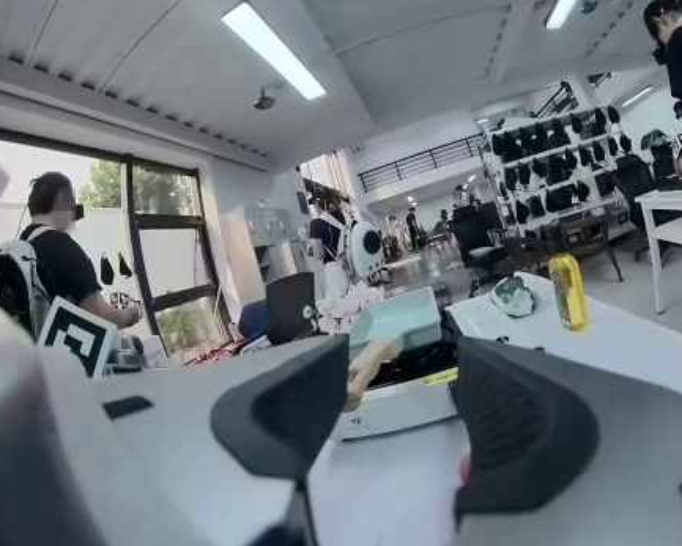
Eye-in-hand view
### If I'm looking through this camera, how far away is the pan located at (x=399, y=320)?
0.49 m

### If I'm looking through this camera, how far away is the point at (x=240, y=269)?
2.80 m

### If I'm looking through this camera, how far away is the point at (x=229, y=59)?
1.54 m

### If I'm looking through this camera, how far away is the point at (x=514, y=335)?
0.29 m

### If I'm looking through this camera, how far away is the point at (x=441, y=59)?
1.87 m

